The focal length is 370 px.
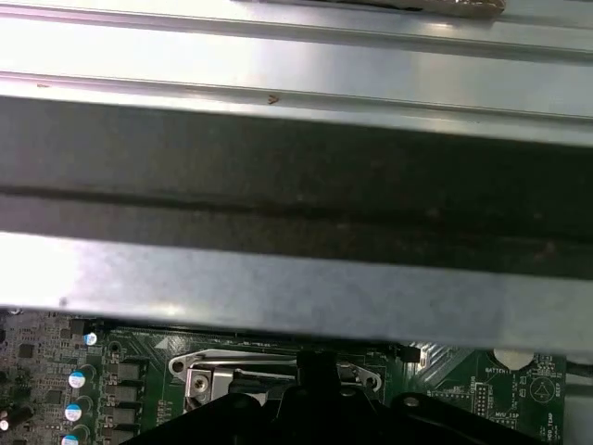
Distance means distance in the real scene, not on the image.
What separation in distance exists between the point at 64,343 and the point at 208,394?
0.075 m

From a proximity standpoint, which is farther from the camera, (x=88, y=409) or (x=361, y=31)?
(x=361, y=31)

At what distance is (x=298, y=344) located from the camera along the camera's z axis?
0.580ft

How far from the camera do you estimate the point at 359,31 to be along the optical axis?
8.40 inches

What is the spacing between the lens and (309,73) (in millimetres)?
214

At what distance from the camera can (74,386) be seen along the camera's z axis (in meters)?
0.168

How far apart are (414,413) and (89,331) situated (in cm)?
14.2

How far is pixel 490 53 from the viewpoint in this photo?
0.705 ft

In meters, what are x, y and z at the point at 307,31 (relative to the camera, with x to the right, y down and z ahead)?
(0.008, -0.114, 0.213)

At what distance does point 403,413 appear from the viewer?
0.102 metres

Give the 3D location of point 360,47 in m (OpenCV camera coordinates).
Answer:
(0.039, -0.105, 0.214)

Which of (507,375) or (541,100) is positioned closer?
(507,375)

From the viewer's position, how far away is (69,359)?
177 millimetres

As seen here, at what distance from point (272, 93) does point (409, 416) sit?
17.7 cm

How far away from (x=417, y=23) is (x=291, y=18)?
7.4 cm

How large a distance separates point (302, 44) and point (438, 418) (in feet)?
0.651

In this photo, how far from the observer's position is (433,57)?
215mm

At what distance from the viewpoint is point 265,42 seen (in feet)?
0.699

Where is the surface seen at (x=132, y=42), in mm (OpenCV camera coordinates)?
(-94, -107, 212)

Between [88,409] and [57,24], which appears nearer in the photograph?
[88,409]

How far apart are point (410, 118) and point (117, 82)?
171mm
